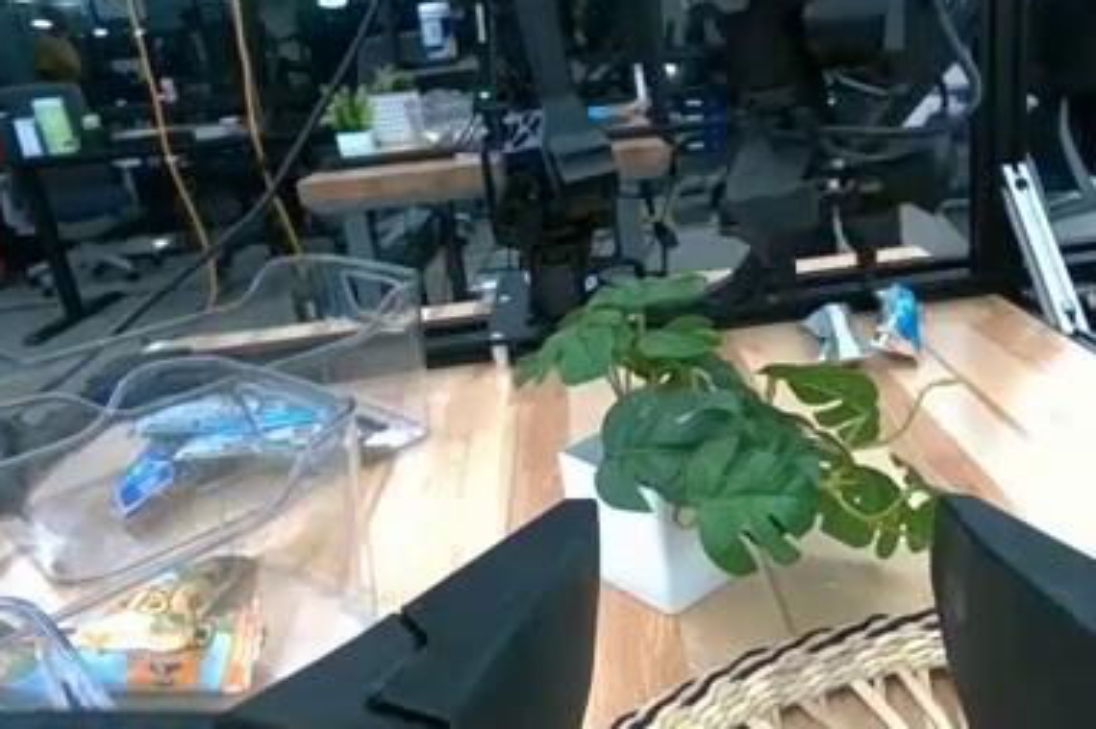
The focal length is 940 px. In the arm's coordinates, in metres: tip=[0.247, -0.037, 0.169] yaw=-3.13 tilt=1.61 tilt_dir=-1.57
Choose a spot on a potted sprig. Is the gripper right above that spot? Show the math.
Potted sprig: at (725, 439)
Going straight down, the gripper lands: below the image
Offset right in the image ≈ -0.003 m
Offset up in the image ≈ 0.218 m
Image right, in the arm's axes = (cos(yaw), sin(yaw)) = (cos(-3.13), sin(-3.13)) = (-1.000, -0.012)
Image up, in the arm's axes = (-sin(yaw), cos(yaw)) = (0.012, -1.000)
Move = offset right × image right + offset up × image up = -0.003 × (-1.000, -0.012) + 0.218 × (0.012, -1.000) = (0.006, -0.218) m
Target = tip + move = (0.247, -0.037) + (0.006, -0.218) = (0.253, -0.255) m
Length of the move = √(0.006² + (-0.218)²) = 0.218 m
Lined up (within 0.02 m)? 0.218 ≥ 0.02, so no
